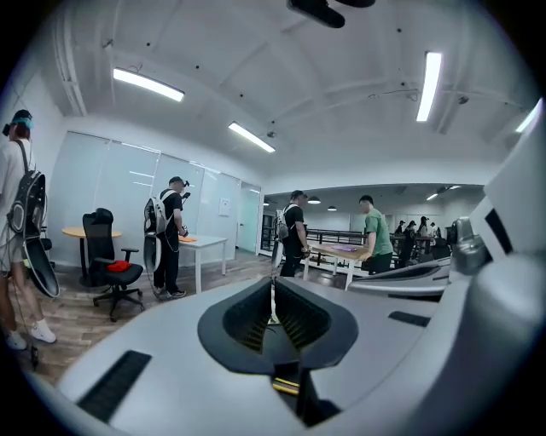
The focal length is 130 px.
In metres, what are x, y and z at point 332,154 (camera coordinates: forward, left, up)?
(3.167, -1.628, 1.716)

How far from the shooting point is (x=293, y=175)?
3933 millimetres

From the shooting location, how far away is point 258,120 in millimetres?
2739

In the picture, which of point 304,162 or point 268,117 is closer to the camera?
point 268,117

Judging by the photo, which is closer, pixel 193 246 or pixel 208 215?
pixel 193 246

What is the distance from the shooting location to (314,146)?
11.445 ft

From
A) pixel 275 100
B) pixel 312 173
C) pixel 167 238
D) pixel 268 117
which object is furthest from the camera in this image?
pixel 312 173

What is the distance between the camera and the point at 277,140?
3.527 metres

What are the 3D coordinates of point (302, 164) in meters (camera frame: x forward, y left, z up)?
(3.733, -0.896, 1.593)

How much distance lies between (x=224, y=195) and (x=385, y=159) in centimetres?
419.8

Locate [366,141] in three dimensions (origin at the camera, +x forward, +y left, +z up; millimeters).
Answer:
(2604, -2390, 1927)

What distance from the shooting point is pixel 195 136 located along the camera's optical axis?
2.601 metres

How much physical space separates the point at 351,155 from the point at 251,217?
3738 millimetres

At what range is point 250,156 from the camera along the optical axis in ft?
13.134

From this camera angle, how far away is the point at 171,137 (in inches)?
84.77

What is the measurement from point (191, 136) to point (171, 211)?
231.0cm

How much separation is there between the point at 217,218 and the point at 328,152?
3.513 meters

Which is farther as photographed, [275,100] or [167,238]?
[275,100]

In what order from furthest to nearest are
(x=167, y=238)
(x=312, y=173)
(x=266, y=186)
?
(x=266, y=186) → (x=312, y=173) → (x=167, y=238)

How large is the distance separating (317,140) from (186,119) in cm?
360.7

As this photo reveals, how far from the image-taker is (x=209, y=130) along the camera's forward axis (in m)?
2.859

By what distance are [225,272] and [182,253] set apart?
110.9 cm

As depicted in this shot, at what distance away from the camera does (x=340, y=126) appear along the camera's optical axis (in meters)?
2.719
